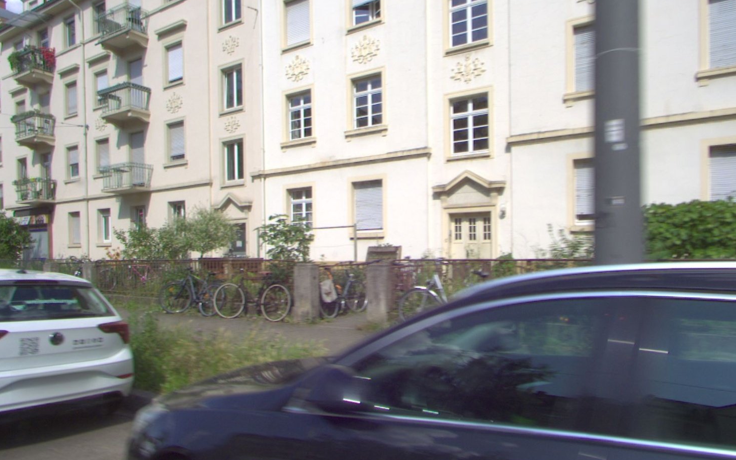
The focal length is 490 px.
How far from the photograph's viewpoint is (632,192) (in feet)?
10.5

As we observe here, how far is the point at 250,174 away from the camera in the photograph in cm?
1884

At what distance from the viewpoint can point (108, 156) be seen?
24708 mm

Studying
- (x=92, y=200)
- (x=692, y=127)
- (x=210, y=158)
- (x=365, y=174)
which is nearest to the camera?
(x=692, y=127)

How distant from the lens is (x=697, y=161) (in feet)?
35.5

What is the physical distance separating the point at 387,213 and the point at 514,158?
419 cm

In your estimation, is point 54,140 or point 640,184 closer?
point 640,184

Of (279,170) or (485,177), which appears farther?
(279,170)

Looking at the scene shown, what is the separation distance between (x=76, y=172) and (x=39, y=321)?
26102 millimetres

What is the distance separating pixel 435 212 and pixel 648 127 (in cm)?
1136

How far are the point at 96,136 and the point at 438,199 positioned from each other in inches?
748

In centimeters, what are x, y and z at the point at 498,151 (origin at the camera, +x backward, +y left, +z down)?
(-1353, -358, -207)

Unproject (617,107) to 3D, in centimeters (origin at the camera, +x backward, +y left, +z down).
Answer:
(-323, -164, -77)

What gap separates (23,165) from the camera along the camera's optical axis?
1177 inches

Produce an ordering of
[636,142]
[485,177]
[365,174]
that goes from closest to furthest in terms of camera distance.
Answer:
[636,142] < [485,177] < [365,174]

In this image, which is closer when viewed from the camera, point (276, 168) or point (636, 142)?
point (636, 142)

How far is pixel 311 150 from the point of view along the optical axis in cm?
1722

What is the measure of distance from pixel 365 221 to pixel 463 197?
3457 millimetres

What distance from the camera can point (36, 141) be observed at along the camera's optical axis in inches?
1079

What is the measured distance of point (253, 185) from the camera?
18852 mm

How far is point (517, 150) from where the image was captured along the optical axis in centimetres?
1313

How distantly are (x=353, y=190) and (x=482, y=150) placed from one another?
4.46 meters

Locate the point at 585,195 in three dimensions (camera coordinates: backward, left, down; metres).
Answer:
(-12.27, -5.47, -0.84)
